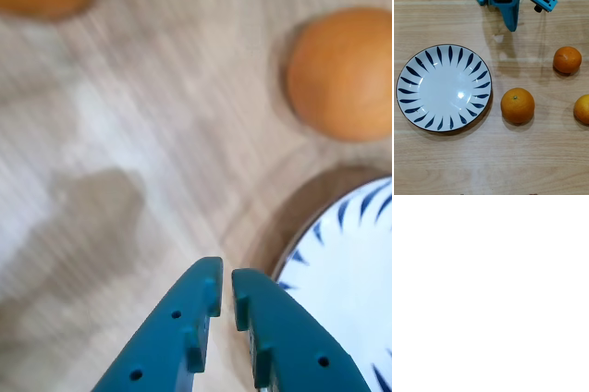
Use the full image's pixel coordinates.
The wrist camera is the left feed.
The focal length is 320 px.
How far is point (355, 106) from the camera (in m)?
0.19
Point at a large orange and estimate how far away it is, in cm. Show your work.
Position in the image: (357, 74)
Endpoints: (357, 7), (357, 140)
Size in pixels = 140 - 7 = 133 px
True size ≈ 7.7 cm
Depth = focal length × true size / size in pixels = 320 × 7.7 / 133 = 18.5 cm
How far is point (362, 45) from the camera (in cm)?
17.7
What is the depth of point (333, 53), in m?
0.18
